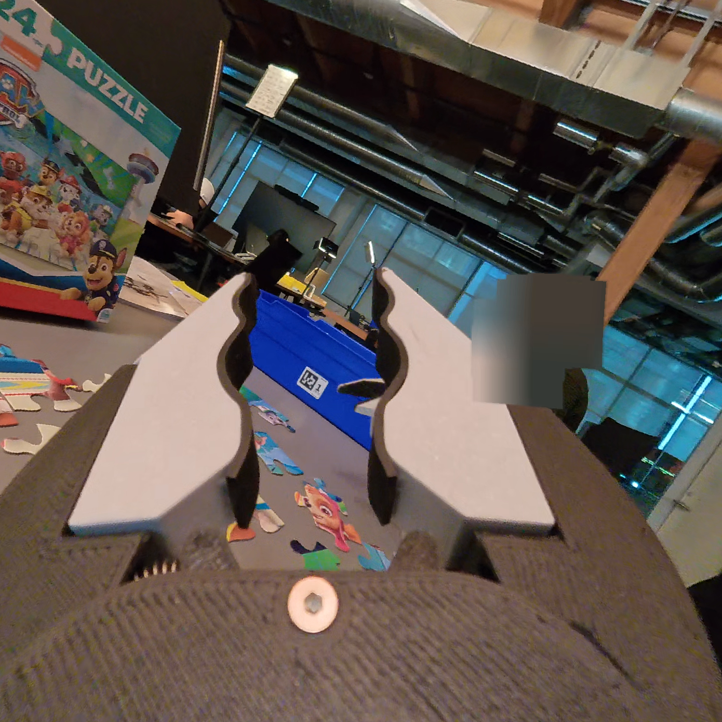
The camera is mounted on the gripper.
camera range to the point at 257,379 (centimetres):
56.7
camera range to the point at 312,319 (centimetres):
81.9
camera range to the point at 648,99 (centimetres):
229.5
